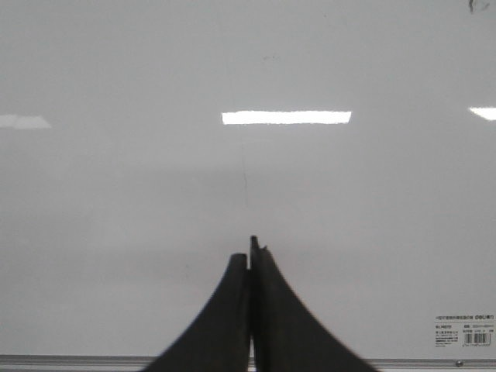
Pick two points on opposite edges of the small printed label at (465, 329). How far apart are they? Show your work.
Real size: about 2.9 cm
Endpoints: (465, 315), (465, 347)
Size in the image = 347 - 315 = 32 px
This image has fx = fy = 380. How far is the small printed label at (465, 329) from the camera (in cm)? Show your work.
Depth = focal length * real size / size in the image = 380 * 2.9 / 32 = 34.4 cm
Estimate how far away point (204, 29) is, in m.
0.30
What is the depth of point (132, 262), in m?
0.32
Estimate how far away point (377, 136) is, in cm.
30.7
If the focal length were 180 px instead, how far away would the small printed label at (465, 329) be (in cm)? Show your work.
Depth = focal length * real size / size in the image = 180 * 2.9 / 32 = 16.3 cm
